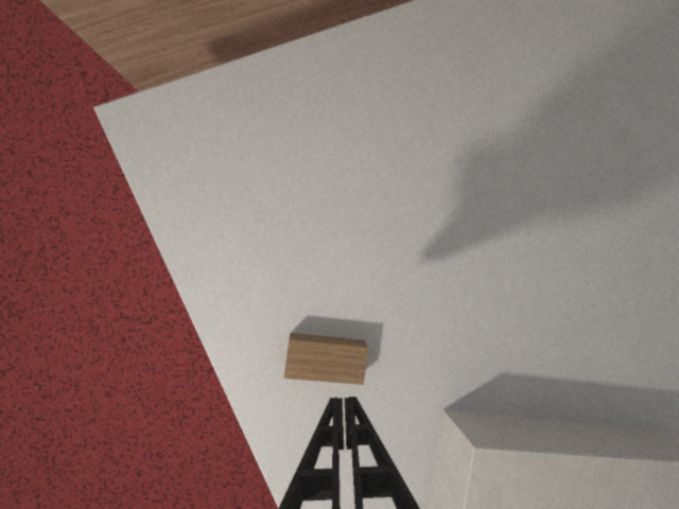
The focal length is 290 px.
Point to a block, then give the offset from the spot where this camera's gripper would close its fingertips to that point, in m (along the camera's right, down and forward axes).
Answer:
(326, 358), offset (-0.011, 0.001, 0.057)

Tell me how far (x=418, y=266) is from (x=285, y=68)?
16.8cm

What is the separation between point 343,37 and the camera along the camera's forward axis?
20.3cm

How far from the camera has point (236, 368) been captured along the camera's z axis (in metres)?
0.202

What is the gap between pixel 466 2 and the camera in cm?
21.2

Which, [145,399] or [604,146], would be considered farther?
[145,399]

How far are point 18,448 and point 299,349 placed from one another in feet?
3.683

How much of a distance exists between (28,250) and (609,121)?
1.172 meters

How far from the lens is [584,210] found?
230 millimetres

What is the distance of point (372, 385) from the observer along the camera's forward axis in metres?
0.214

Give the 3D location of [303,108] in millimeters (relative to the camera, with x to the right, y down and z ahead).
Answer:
(-25, -102, 201)

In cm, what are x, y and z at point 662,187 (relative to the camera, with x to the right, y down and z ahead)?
(26.6, -5.5, 23.8)

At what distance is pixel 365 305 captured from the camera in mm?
211

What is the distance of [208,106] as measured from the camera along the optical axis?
0.194m

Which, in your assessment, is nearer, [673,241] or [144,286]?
[673,241]

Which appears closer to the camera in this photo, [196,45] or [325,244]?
[325,244]

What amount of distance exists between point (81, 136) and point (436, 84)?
96.1 centimetres

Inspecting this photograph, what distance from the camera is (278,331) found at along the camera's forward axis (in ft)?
0.671
